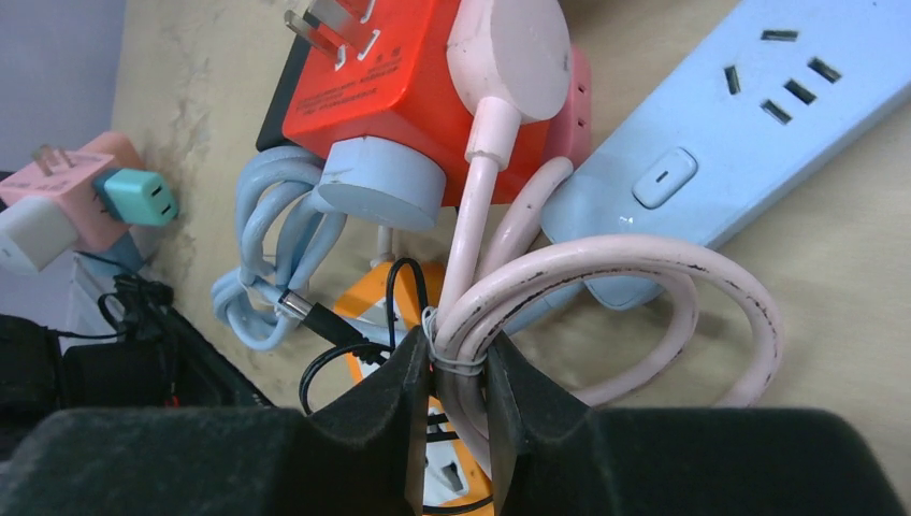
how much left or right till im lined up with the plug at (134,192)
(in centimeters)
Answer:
25.2 centimeters left.
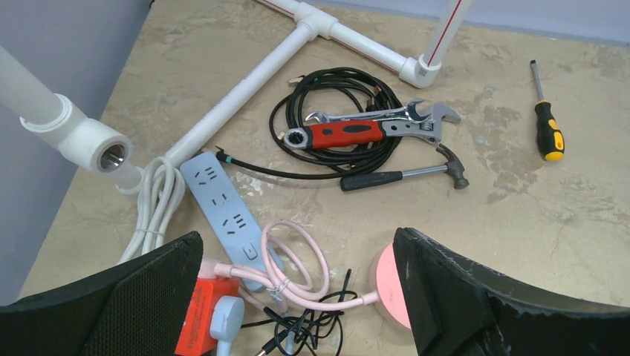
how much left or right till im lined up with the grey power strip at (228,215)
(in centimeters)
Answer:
9.3 centimeters left.
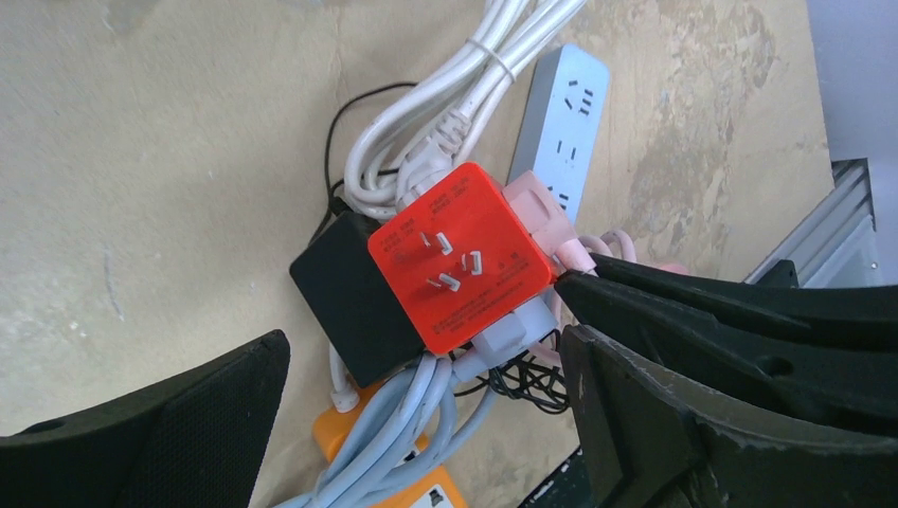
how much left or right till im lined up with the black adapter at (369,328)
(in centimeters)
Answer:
3.1 centimeters left.
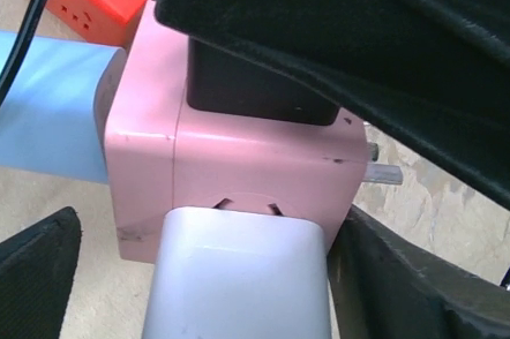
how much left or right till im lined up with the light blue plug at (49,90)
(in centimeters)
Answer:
3.7 centimeters left.
